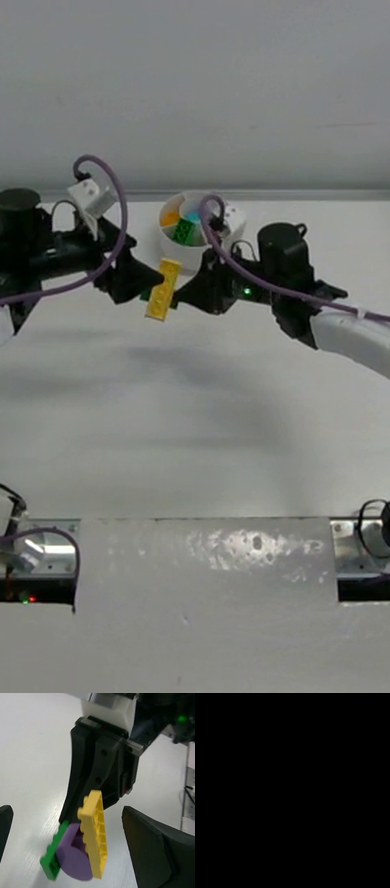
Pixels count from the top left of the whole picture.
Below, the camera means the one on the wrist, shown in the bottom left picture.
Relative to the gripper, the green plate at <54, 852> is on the left.
